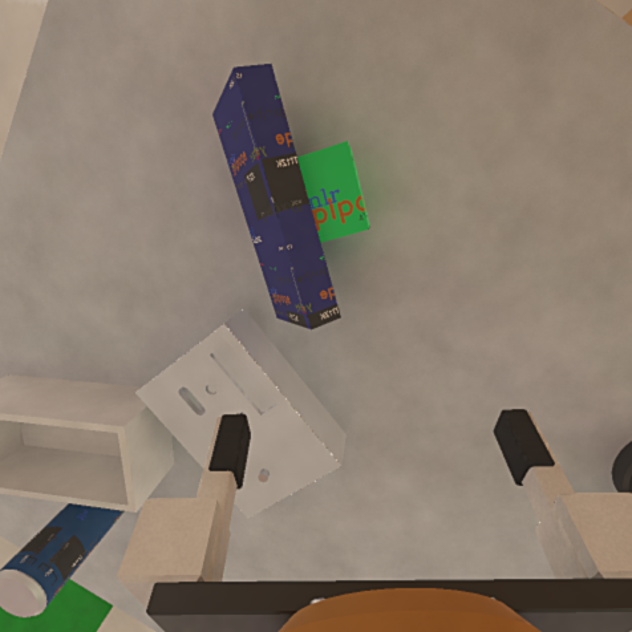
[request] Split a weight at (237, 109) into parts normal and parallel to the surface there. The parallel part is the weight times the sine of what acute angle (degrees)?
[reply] ~55°
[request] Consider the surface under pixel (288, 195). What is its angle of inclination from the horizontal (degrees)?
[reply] ~35°
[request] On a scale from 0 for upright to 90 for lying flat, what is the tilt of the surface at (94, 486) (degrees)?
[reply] ~0°
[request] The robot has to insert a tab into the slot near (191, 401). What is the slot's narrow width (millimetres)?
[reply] ~11 millimeters
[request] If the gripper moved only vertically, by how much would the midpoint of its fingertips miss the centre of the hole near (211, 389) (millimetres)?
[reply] ~167 millimeters
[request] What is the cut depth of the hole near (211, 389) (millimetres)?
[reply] ~4 millimeters
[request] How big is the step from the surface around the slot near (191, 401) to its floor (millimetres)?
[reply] ~7 millimeters
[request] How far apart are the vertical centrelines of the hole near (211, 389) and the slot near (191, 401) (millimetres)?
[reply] ~24 millimeters
